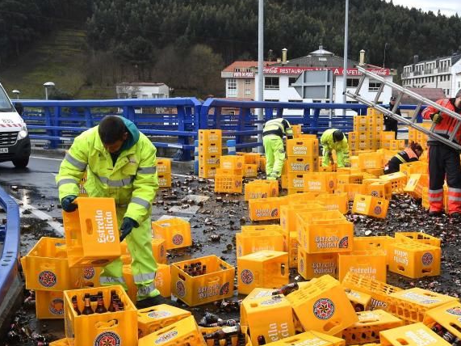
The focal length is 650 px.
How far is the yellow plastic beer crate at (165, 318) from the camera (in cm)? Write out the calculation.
Endpoints: (138, 336), (190, 313)
Physical span ≈ 39.9 cm
Span in pixels = √((190 - 138)² + (336 - 313)²) = 57 px
Depth = focal length × physical span / span in pixels = 650 × 39.9 / 57 = 455.0 cm
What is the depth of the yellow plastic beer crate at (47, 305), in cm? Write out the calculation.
Endpoints: (35, 305), (63, 305)
Physical span ≈ 25.7 cm
Span in pixels = 63 - 35 = 28 px
Depth = focal length × physical span / span in pixels = 650 × 25.7 / 28 = 596.6 cm
